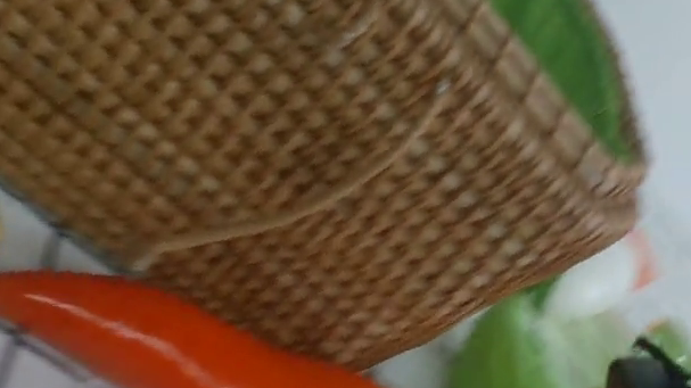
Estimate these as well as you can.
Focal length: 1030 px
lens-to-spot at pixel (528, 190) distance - 0.28 m
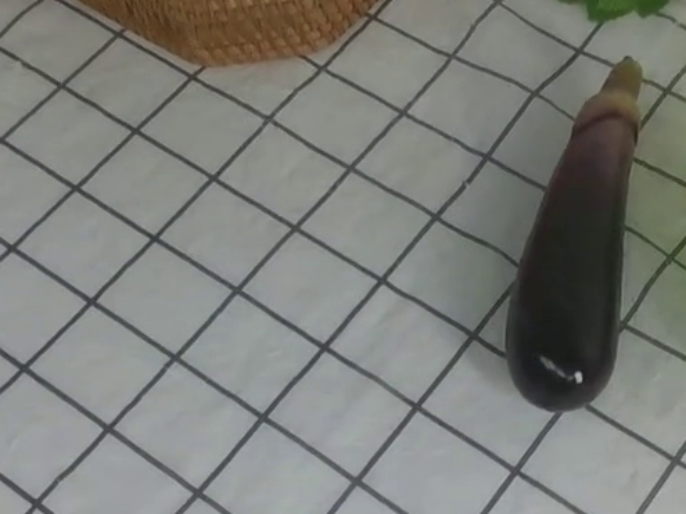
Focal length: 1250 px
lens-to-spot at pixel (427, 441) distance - 0.49 m
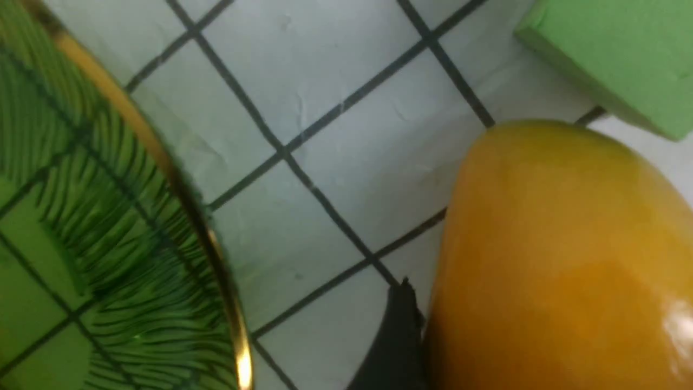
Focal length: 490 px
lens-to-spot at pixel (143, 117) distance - 0.14 m
